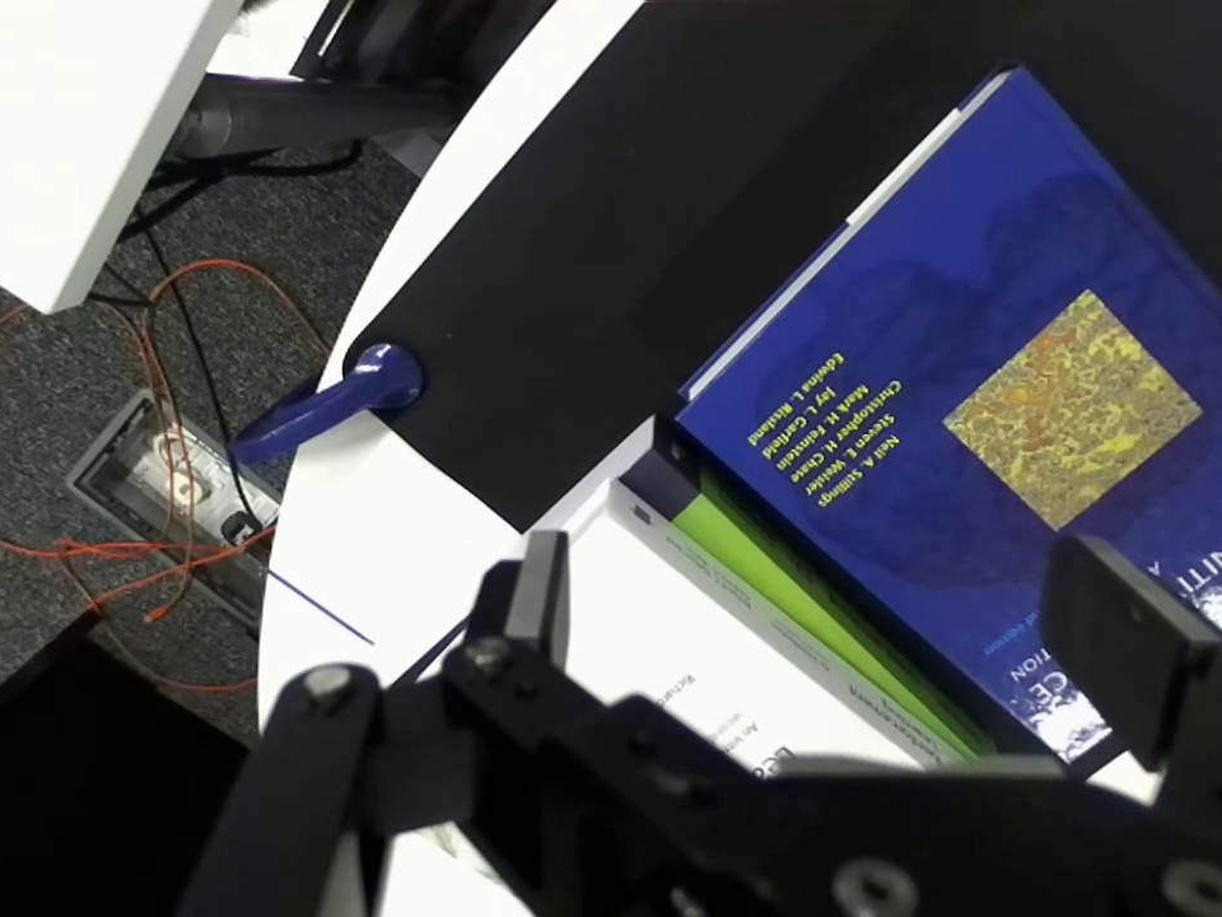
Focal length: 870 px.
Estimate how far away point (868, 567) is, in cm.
38.6
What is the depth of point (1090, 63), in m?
0.34
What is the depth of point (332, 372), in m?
0.40
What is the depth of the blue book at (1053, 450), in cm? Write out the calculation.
Real span ≈ 18.4 cm
Edges: (891, 615), (1216, 287)
Span in the image = √((1216 − 891)² + (615 − 287)²) = 462 px
Distance = focal length × real span / span in the image = 870 × 18.4 / 462 = 34.6 cm
